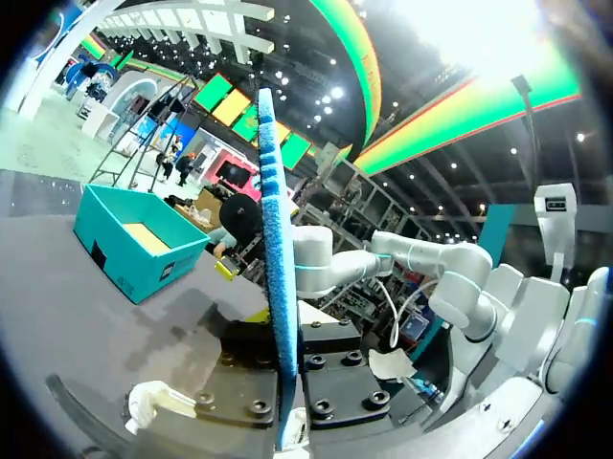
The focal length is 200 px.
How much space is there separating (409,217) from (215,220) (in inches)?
110.29

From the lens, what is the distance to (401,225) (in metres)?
2.47

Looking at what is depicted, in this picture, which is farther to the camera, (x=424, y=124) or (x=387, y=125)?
(x=387, y=125)

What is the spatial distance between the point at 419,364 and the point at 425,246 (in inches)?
38.68

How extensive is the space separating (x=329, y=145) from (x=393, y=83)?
10.859 feet

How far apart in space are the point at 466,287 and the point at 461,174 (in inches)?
239.21

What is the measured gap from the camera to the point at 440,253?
1.373ft

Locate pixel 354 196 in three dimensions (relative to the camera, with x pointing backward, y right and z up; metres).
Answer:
(-2.400, 0.671, 0.397)

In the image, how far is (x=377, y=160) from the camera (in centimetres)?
511.2

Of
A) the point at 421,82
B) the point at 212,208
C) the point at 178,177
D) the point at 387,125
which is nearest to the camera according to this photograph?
the point at 212,208

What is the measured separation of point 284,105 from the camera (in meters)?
6.32

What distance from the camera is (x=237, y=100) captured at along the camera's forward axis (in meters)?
5.96

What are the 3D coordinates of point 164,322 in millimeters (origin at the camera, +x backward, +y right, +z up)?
(-343, -304, -210)

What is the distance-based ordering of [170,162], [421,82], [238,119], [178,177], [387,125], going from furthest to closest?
1. [238,119]
2. [178,177]
3. [387,125]
4. [170,162]
5. [421,82]

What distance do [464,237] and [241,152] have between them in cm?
908.9

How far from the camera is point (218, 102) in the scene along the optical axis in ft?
18.94

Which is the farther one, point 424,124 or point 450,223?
point 450,223

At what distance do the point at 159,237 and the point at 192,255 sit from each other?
0.22m

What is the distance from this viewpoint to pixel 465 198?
481.5 centimetres

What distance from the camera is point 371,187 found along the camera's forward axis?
2.45 meters

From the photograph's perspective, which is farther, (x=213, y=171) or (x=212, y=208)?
(x=213, y=171)

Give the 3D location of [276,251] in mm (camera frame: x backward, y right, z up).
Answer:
(-61, -7, -7)

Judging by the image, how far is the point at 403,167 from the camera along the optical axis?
5.64m
